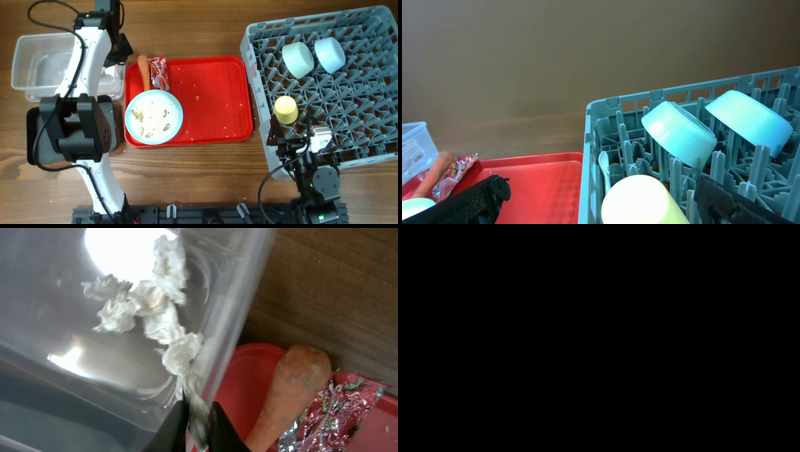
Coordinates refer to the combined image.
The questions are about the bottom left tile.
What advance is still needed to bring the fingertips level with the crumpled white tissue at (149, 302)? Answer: ~11.7cm
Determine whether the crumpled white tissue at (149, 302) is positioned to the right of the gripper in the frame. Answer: No
